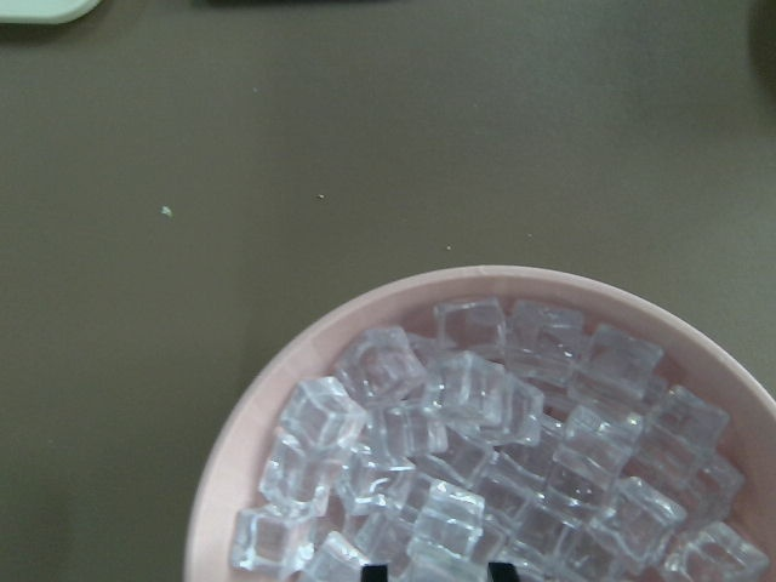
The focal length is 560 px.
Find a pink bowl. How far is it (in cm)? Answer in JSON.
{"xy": [699, 364], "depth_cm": 17.6}
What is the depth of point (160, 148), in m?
0.304
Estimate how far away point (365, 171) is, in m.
0.288
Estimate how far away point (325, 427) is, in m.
0.204
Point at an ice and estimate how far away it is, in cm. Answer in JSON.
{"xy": [273, 540], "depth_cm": 20.0}
